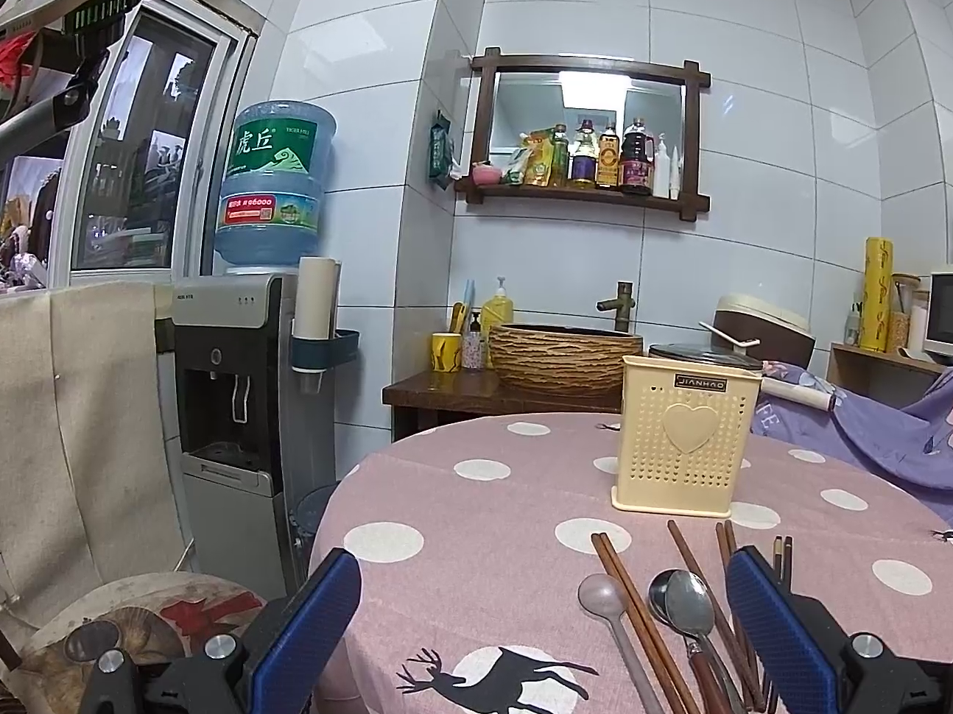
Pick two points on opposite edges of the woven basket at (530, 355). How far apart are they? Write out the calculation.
Real span ≈ 14.1 cm
Edges: (562, 391), (567, 328)
Apparent span = √((567 − 562)² + (391 − 328)²) = 63 px
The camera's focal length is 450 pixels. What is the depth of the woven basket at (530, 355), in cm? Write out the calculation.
Depth = focal length × real span / apparent span = 450 × 14.1 / 63 = 100.7 cm
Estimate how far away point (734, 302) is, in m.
1.13
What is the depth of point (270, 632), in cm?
6.9
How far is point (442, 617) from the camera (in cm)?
27.8
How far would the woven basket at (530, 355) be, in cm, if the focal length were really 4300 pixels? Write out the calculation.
Depth = focal length × real span / apparent span = 4300 × 14.1 / 63 = 962.4 cm
